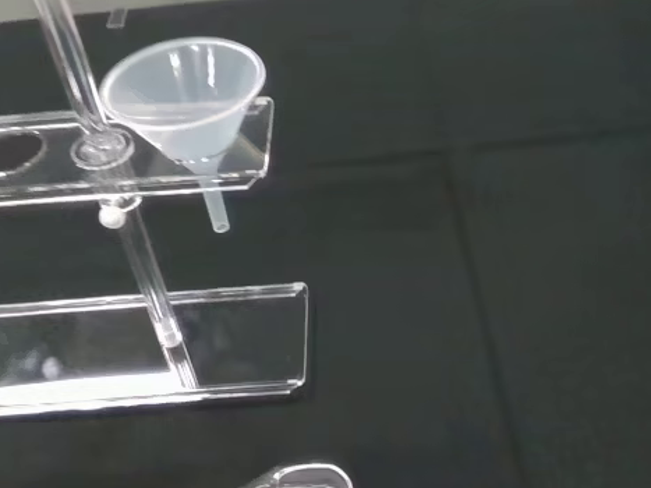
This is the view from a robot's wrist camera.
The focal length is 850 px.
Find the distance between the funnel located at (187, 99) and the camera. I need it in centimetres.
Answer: 49.5 centimetres
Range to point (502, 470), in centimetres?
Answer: 52.3 centimetres
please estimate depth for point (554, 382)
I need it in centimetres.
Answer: 56.4 centimetres
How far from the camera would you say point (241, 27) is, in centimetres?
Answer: 94.6 centimetres
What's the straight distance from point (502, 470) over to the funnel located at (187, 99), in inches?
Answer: 11.5 inches
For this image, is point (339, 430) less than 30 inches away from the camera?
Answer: yes
